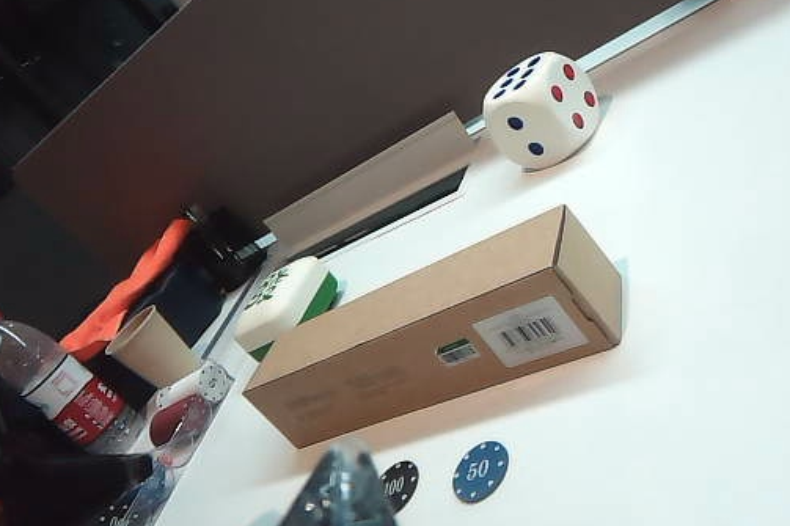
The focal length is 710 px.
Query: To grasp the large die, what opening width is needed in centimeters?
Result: 10.9 centimeters.
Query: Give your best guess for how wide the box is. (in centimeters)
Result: 9.0 centimeters.
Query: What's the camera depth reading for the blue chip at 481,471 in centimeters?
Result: 41.1 centimeters.
